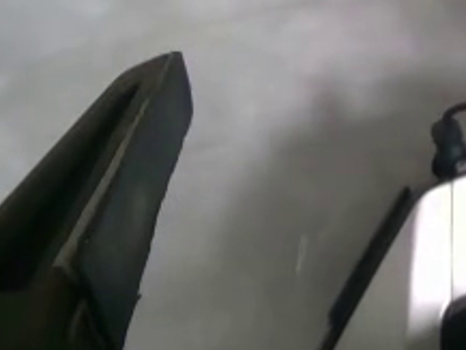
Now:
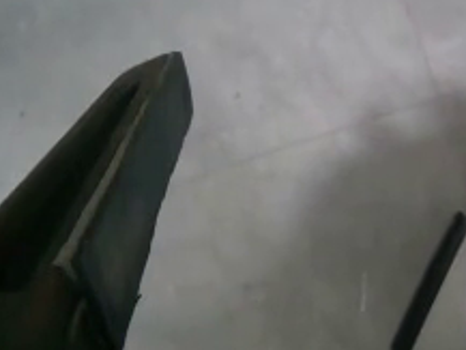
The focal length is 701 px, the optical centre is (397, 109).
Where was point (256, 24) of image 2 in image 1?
out of view
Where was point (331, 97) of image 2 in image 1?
out of view
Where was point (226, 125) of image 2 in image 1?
out of view
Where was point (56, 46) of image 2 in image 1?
out of view
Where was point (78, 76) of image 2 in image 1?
out of view
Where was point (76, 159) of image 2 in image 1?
on the gripper
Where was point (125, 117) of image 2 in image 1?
on the gripper
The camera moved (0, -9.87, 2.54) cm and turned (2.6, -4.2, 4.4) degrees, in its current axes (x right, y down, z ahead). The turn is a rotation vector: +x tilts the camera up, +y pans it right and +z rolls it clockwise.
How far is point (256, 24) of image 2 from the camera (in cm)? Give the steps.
Match in image 1: out of view, so can't triangulate
Depth ~ 79.3 cm
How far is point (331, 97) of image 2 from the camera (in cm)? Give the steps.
Match in image 1: out of view, so can't triangulate
Depth ~ 78.5 cm
